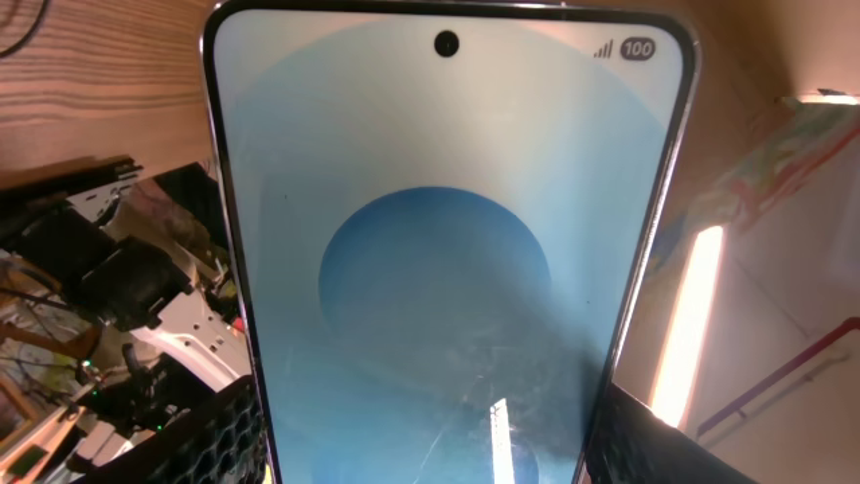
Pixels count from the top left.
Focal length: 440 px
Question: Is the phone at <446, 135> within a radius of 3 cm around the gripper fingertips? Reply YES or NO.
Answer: NO

